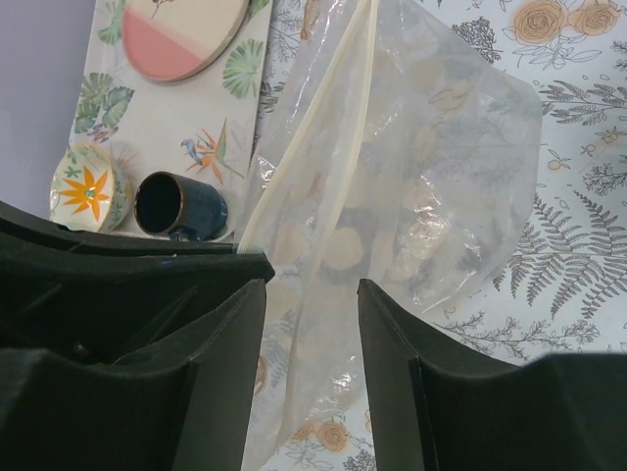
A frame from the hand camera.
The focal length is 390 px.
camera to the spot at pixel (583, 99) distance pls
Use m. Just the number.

0.308

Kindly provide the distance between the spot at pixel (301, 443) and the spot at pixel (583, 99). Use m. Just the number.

0.396

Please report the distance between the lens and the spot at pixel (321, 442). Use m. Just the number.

0.369

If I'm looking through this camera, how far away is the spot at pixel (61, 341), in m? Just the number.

0.125

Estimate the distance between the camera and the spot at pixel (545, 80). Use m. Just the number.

0.321

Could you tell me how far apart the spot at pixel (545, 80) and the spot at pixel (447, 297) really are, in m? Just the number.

0.201

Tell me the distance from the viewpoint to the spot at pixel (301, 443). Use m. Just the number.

0.378

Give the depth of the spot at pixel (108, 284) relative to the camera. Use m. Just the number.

0.131

